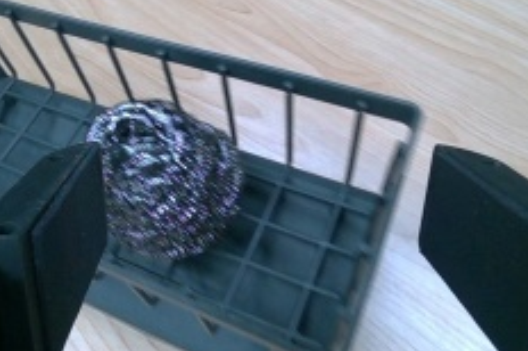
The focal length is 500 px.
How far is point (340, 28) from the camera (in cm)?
33.1
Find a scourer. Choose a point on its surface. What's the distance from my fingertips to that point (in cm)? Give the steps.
Where the fingertips would meet: pixel (263, 188), depth ≈ 11.2 cm
Scourer: pixel (167, 178), depth ≈ 17.0 cm
Forward = object depth - fingertip depth = 17.0 - 11.2 = 5.8 cm
Right of the fingertips ≈ -2.8 cm
Down from the fingertips ≈ 0.0 cm
Total distance = √(forward² + right² + down²) = √(5.8² + (-2.8)² + 0.0²) = 6.4 cm
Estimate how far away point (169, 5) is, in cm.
36.4
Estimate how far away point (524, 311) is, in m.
0.073
